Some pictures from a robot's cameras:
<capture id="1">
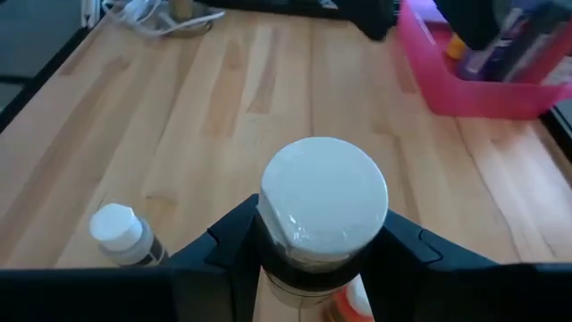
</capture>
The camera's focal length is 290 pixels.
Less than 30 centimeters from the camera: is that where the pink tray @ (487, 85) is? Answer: No.
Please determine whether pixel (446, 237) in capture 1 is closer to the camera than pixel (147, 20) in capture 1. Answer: Yes.
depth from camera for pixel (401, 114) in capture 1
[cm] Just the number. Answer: 41.7
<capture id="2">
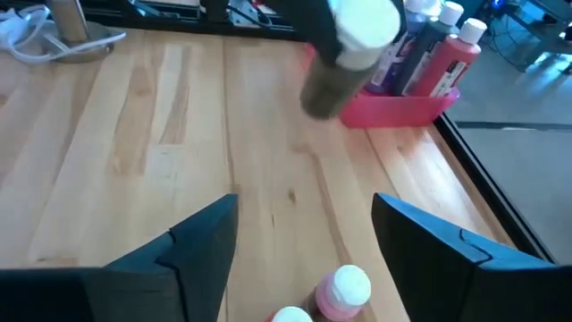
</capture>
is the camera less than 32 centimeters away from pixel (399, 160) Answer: No.
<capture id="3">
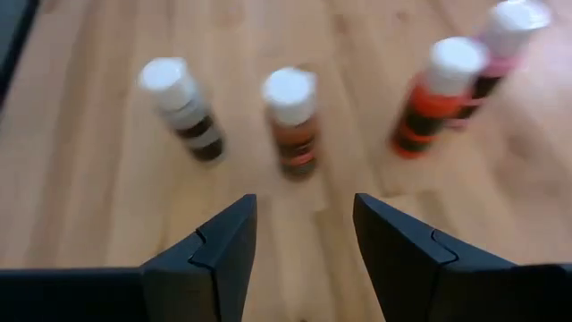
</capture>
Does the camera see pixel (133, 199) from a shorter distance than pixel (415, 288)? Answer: No.
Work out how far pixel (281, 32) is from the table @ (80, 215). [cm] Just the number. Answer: 26.5
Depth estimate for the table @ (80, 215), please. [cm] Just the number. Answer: 24.6
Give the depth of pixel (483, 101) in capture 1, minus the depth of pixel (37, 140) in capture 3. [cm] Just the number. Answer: 10.9
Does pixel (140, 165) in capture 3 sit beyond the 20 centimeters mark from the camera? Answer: Yes.
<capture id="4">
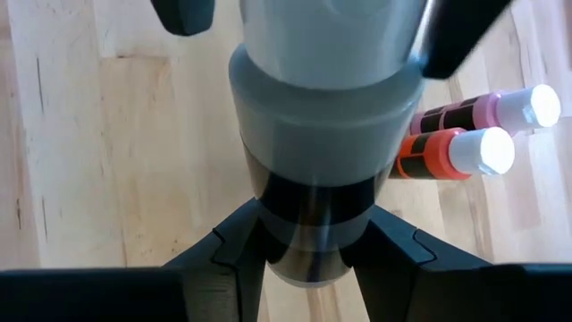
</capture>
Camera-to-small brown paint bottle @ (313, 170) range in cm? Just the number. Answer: 5.0
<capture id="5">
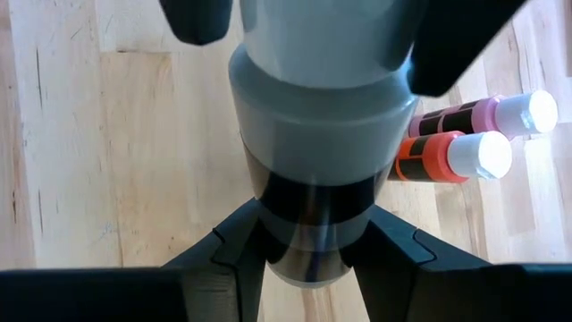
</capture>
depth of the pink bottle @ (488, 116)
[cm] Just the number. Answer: 19.5
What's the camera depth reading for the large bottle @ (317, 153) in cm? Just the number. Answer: 4.7
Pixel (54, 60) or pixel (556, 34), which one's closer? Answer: pixel (54, 60)
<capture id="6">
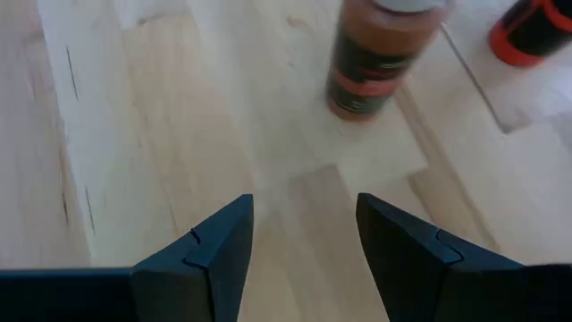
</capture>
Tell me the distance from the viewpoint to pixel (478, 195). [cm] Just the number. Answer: 14.3
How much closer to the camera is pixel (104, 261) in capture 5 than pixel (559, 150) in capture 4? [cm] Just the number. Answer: 14.1
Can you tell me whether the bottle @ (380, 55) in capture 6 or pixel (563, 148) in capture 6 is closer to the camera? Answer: bottle @ (380, 55) in capture 6
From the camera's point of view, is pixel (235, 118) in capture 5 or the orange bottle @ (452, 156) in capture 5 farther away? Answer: pixel (235, 118) in capture 5
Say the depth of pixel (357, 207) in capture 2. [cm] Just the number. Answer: 36.0
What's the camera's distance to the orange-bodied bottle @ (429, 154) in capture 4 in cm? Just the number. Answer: 18.8
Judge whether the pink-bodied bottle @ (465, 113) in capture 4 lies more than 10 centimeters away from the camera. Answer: Yes.
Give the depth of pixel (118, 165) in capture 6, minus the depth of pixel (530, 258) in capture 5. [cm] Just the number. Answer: -14.9
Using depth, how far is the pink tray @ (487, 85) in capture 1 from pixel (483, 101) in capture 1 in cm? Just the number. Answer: 3.2
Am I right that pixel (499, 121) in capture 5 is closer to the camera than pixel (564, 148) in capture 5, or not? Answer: Yes.
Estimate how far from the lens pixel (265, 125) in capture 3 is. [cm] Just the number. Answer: 26.9
